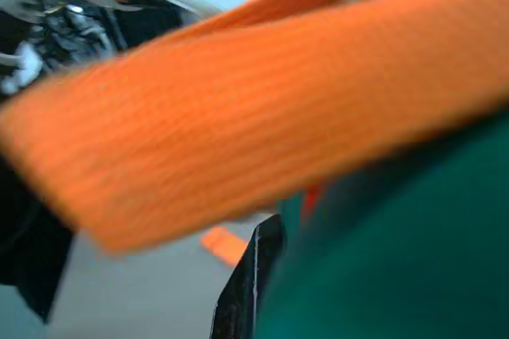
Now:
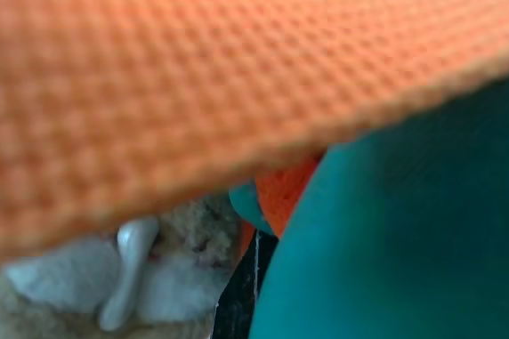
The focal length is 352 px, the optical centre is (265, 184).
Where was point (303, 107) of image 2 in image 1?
moved
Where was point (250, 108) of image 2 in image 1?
moved
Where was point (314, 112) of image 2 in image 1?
moved
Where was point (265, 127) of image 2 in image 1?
moved
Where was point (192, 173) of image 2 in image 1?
moved
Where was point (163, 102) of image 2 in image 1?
moved
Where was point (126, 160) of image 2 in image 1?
moved
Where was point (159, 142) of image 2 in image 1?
moved
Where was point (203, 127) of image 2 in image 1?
moved
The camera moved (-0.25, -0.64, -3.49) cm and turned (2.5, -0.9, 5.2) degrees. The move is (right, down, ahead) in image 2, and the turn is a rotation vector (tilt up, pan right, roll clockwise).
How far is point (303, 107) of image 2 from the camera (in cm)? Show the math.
Same point in image 1: it moved, so can't triangulate
Depth by eye ≈ 5.3 cm
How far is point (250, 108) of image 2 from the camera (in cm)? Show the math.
Same point in image 1: it moved, so can't triangulate
Depth by eye ≈ 5.2 cm
